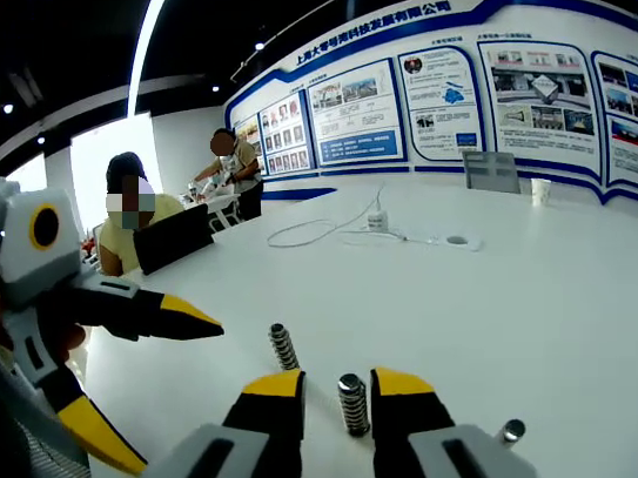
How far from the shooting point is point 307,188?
3.300 meters

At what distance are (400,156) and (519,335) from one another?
7.481 ft

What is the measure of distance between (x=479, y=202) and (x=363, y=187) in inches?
23.70

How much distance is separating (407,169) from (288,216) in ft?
5.827

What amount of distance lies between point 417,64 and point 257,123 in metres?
2.656

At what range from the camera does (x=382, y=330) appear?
0.740ft

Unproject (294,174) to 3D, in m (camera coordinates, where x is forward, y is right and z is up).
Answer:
(3.391, -0.354, 0.910)

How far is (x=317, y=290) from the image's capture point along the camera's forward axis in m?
0.322

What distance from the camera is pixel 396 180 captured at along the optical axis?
7.591 ft

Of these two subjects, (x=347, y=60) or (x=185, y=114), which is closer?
(x=347, y=60)

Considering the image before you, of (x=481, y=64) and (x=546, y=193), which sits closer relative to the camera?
(x=546, y=193)

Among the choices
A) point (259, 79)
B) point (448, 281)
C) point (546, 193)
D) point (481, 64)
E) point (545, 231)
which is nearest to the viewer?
point (448, 281)

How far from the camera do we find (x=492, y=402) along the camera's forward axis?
114mm

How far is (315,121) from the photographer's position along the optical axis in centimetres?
276.0

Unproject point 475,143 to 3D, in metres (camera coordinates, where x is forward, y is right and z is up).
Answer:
(1.619, 1.251, 0.807)

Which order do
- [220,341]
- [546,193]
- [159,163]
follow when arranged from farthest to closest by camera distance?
[159,163]
[546,193]
[220,341]

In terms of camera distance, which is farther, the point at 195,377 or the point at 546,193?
the point at 546,193

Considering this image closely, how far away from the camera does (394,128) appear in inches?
83.05

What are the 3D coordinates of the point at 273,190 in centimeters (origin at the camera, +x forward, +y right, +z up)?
(390.9, -74.6, 78.1)

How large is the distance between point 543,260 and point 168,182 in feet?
15.761

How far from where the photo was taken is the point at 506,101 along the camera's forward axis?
50.01 inches

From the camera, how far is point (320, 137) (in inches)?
110.19

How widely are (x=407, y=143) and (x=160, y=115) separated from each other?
421.8cm
